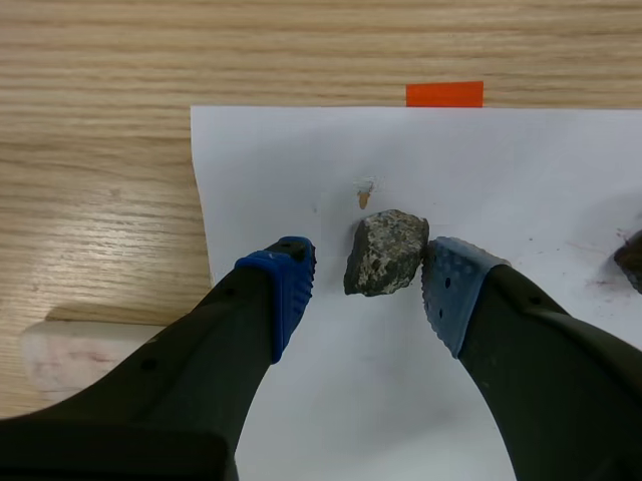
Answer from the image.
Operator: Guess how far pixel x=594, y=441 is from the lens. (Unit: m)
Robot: Its depth is about 0.071 metres.
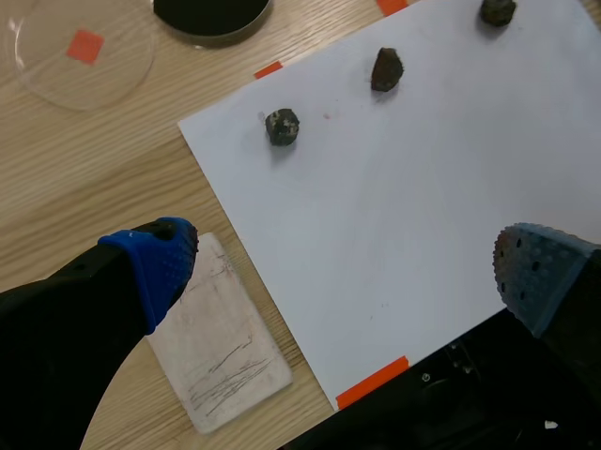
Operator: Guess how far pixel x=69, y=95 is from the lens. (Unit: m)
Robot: Its depth is about 0.236 metres.
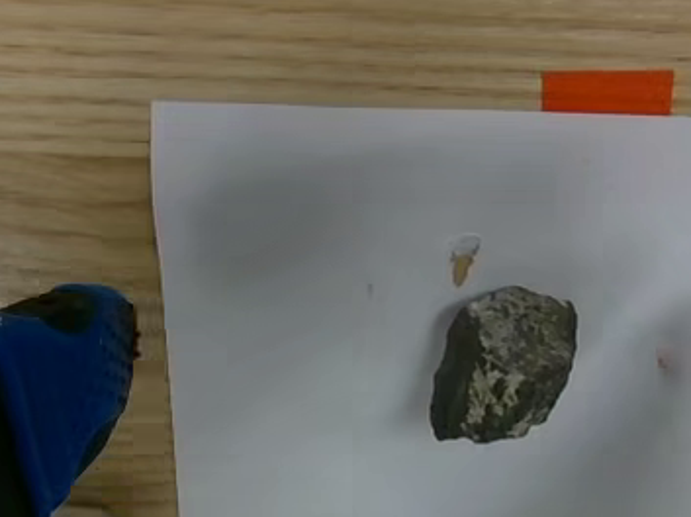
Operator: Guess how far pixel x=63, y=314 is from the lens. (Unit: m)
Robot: Its depth is about 0.099 metres.
